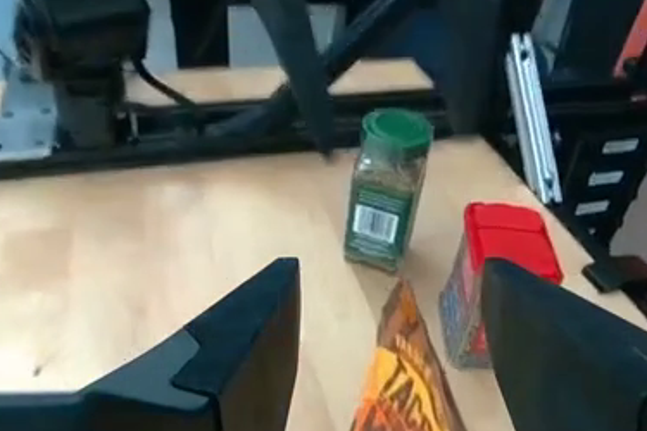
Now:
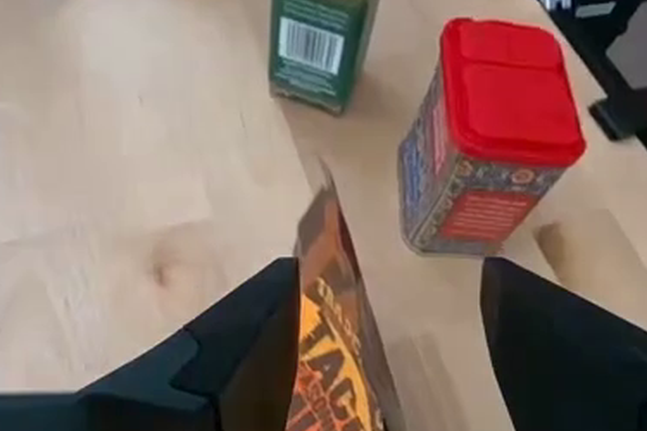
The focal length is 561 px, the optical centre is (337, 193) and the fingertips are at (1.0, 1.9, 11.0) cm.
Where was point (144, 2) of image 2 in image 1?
[253, 200]
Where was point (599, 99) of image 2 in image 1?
[588, 263]
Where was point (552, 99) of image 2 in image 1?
[539, 250]
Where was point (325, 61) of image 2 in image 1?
[385, 233]
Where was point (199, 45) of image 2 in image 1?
[293, 228]
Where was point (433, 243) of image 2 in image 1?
[470, 358]
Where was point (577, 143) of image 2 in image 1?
[556, 276]
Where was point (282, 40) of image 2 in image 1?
[356, 220]
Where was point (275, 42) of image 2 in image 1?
[351, 222]
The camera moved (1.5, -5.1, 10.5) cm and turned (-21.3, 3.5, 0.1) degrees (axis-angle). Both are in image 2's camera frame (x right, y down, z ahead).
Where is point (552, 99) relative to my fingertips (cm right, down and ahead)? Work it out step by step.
In image 1: (539, 250)
Lens distortion: small
Without the rotation = (539, 250) rotated by (21.3, -3.5, -0.1) degrees = (506, 38)
Shift in y = 38 - 99 = -61 px
Pixels from centre = 38 - 193 = -155 px
Depth = (focal length × move down - pixels from centre × move ahead) / shift = (561 × (-5.1) - (-155) × 10.5) / (-61) = (-2861.1 - (-1627.5)) / (-61) = -1233.6 / (-61) = 20.2 cm
Right of the camera = (x - centre x) × depth / focal length = (552 - 337) × 20.2 / 561 = 7.7 cm
Down from the camera = (y - centre y) × depth / focal length = (99 - 193) × 20.2 / 561 = -3.4 cm
Offset = (right, down, depth) - fingertips = (7.7, -3.4, 20.2) - (1.0, 1.9, 11.0) = (6.7, -5.3, 9.2) cm
If I closed now, would that point be between the fingertips? no
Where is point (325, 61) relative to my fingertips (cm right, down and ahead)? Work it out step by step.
In image 1: (385, 233)
Lens distortion: small
Without the rotation = (385, 233) rotated by (21.3, -3.5, -0.1) degrees = (351, 19)
Shift in y = 19 - 61 = -42 px
Pixels from centre = 19 - 193 = -174 px
Depth = (focal length × move down - pixels from centre × move ahead) / shift = (561 × (-5.1) - (-174) × 10.5) / (-42) = (-2861.1 - (-1827)) / (-42) = -1034.1 / (-42) = 24.6 cm
Right of the camera = (x - centre x) × depth / focal length = (325 - 337) × 24.6 / 561 = -0.5 cm
Down from the camera = (y - centre y) × depth / focal length = (61 - 193) × 24.6 / 561 = -5.8 cm
Offset = (right, down, depth) - fingertips = (-0.5, -5.8, 24.6) - (1.0, 1.9, 11.0) = (-1.5, -7.7, 13.6) cm
If I closed now, would that point be between the fingertips? no
